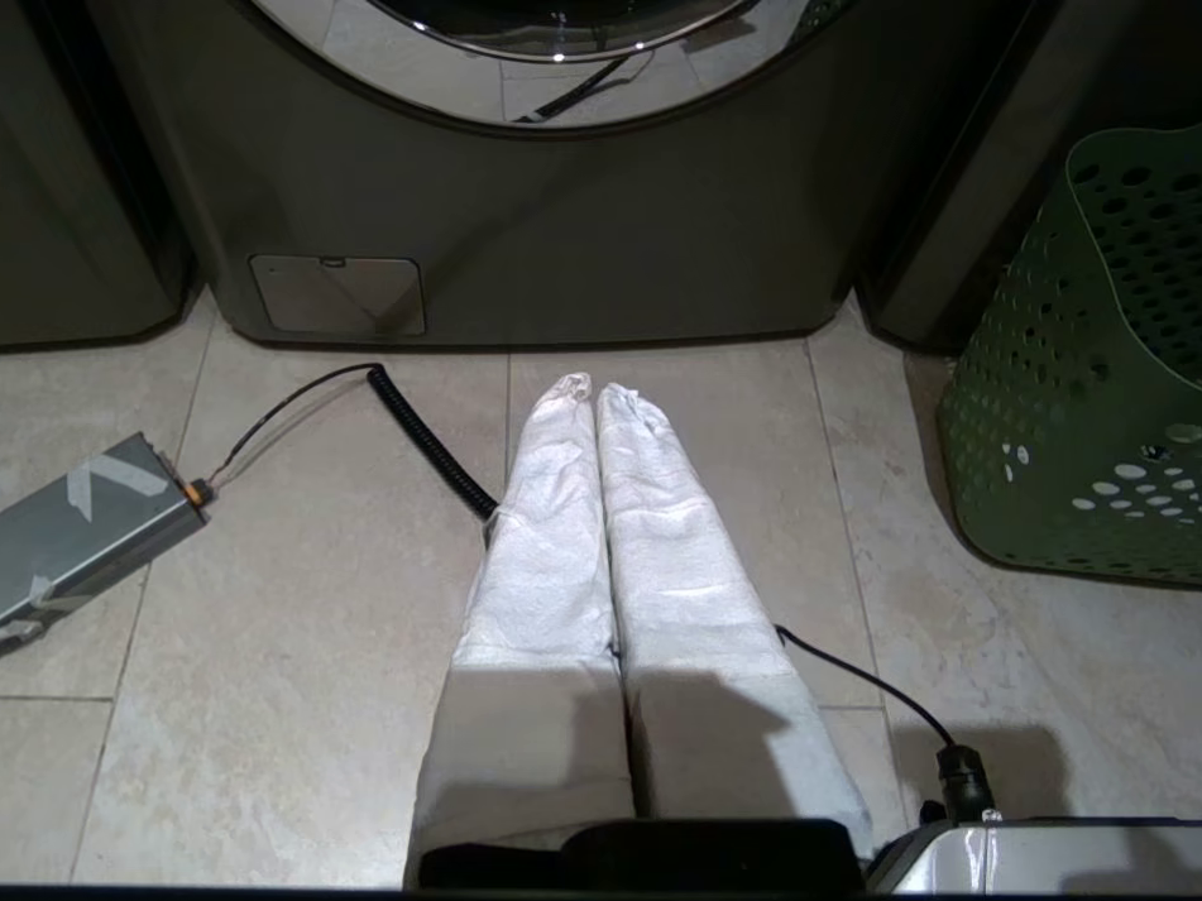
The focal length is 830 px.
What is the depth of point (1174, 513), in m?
0.630
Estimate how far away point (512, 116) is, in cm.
63.0
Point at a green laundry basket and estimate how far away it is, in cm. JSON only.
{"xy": [1150, 378], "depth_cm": 52.2}
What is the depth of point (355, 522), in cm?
79.6
